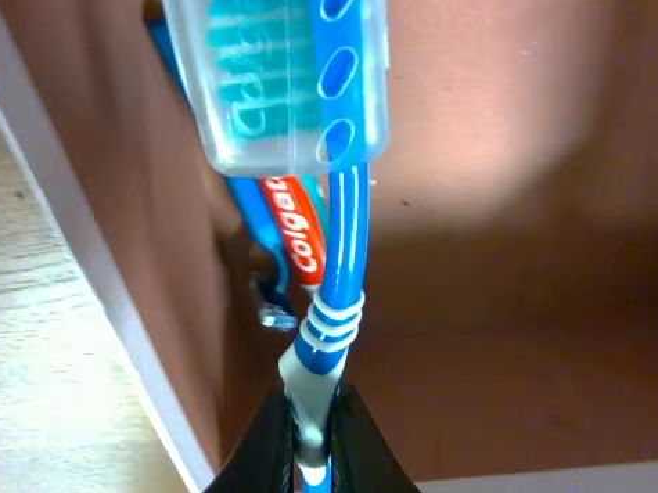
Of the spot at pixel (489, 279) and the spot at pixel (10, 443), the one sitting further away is the spot at pixel (10, 443).
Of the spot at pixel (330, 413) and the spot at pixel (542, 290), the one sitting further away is the spot at pixel (542, 290).
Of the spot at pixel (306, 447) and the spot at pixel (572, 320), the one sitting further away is the spot at pixel (572, 320).
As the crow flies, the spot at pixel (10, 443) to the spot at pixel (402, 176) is 29 centimeters.
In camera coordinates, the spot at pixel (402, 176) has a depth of 18 centimeters.
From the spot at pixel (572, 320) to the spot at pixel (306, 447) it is 18 centimeters.
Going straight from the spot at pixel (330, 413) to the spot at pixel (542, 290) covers 16 centimeters.
